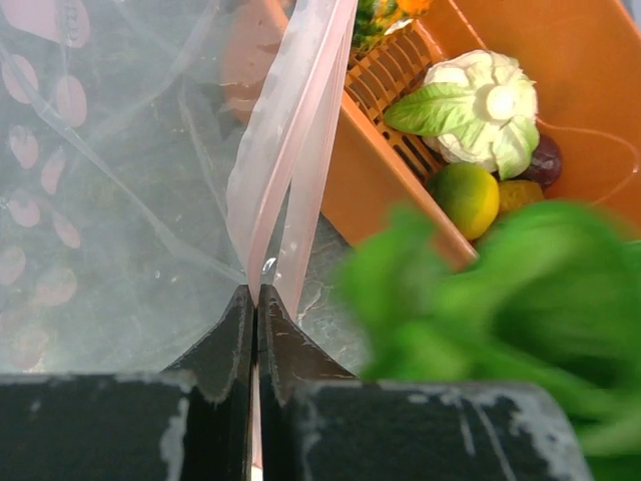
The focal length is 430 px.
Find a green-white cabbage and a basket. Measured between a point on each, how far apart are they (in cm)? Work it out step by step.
Green-white cabbage: pixel (472, 109), depth ≈ 38.1 cm
Basket: pixel (607, 92), depth ≈ 39.3 cm
Gap in the image plane ≈ 13.3 cm
Depth gap = 39.3 - 38.1 = 1.2 cm
Total distance = √(gap in the image plane² + depth gap²) = √(13.3² + 1.2²) = 13.4 cm
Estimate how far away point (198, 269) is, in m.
0.369
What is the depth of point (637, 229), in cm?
37.4
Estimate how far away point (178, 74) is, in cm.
37.3
